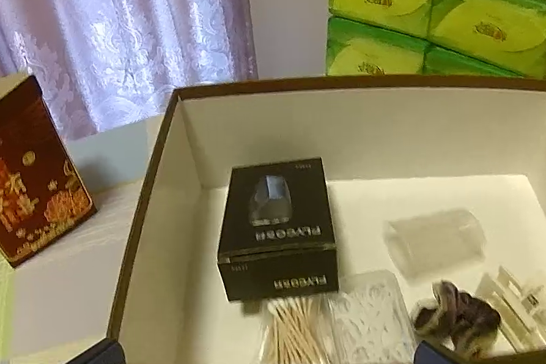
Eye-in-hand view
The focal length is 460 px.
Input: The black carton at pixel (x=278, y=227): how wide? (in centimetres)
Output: Around 7.9 centimetres
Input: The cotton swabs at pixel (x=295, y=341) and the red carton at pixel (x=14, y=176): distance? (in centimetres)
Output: Around 26.1 centimetres
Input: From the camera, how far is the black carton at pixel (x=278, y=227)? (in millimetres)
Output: Around 313 millimetres
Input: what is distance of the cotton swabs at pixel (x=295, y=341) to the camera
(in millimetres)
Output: Around 304 millimetres
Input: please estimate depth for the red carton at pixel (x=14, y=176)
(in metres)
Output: Around 0.331 metres
